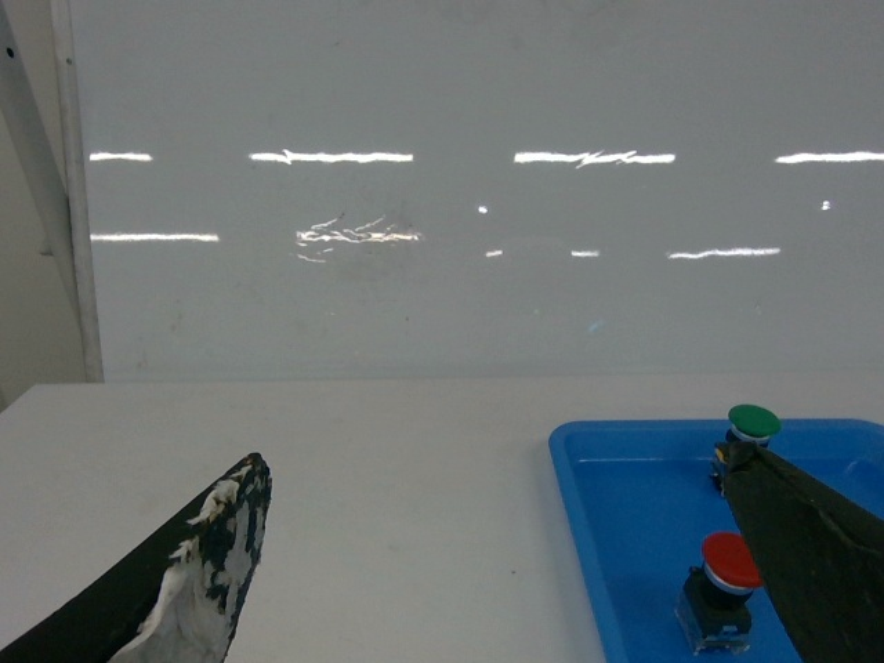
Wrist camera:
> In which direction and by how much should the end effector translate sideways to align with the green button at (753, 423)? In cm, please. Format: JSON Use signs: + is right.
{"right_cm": 22.9}
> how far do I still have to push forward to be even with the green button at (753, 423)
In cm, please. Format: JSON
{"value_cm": 27.1}
